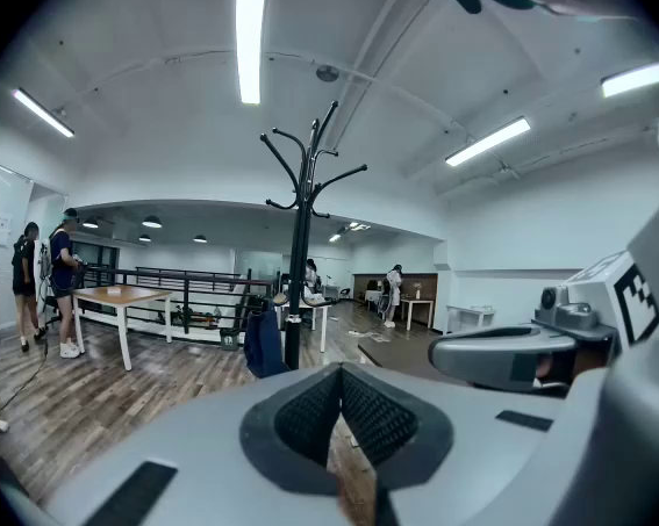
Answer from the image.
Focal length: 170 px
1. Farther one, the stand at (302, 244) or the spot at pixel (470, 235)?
The spot at pixel (470, 235) is farther.
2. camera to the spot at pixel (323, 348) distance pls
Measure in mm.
Approximately 2393 millimeters.
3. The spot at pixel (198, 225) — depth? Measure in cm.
It's 377.4 centimeters away.
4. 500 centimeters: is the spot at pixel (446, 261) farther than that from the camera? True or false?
false
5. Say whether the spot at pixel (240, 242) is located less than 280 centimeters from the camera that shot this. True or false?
false
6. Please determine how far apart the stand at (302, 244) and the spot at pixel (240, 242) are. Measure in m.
My estimate is 4.072 meters.
